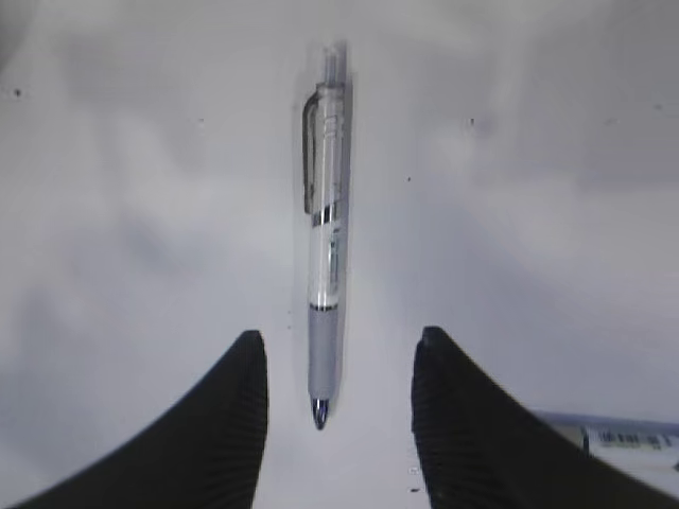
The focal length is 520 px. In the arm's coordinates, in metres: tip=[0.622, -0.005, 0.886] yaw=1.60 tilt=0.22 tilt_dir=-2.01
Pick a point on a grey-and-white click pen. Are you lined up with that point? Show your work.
Grey-and-white click pen: pixel (326, 239)
Where the gripper would land: (377, 226)
Offset right in the image ≈ -0.020 m
Offset up in the image ≈ -0.005 m
Image right, in the arm's axes = (cos(yaw), sin(yaw)) = (cos(1.60), sin(1.60)) = (-0.029, 1.000)
Image up, in the arm's axes = (-sin(yaw), cos(yaw)) = (-1.000, -0.029)
Move = offset right × image right + offset up × image up = -0.020 × (-0.029, 1.000) + (-0.005) × (-1.000, -0.029) = (0.006, -0.020) m
Goal = tip + move = (0.622, -0.005) + (0.006, -0.020) = (0.628, -0.025) m
Length of the move = √(0.006² + (-0.020)²) = 0.021 m
Lined up (within 0.02 m)? 0.021 ≥ 0.02, so no
